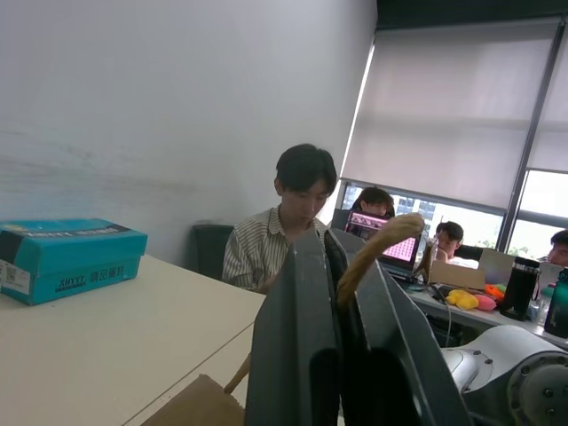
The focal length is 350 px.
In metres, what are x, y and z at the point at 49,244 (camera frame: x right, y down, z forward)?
(-0.398, 0.052, 0.595)

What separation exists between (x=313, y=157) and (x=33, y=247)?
2.434ft

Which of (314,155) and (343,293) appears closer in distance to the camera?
(343,293)

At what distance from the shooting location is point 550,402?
0.232 m

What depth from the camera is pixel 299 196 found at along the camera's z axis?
108.2 cm

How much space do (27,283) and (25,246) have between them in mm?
63

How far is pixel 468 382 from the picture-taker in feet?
0.854

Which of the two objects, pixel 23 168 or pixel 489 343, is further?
pixel 23 168

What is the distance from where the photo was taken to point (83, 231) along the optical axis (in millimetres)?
741

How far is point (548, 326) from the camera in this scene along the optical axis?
108.0 cm

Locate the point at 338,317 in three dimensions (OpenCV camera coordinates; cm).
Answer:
(1.0, 1.9, 6.4)

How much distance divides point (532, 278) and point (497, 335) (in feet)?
3.475

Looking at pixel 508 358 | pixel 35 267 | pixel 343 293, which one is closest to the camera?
pixel 343 293

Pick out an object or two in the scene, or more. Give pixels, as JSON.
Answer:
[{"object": "bag handle", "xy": [373, 256]}, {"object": "blue box", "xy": [66, 256]}]

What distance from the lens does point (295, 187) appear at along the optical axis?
106.9 centimetres

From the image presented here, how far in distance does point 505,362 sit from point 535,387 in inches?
0.88

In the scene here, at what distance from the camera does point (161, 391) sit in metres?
0.450

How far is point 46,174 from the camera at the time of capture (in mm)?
763
